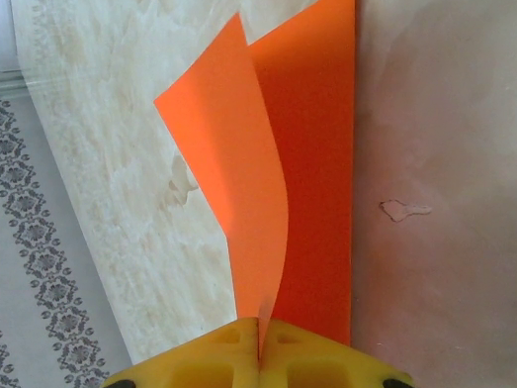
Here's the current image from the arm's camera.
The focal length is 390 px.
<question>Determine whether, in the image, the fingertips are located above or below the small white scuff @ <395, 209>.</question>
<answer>Below.</answer>
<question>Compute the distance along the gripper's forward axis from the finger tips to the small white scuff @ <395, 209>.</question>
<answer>0.03m.</answer>
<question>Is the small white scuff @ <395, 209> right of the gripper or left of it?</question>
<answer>Right.</answer>
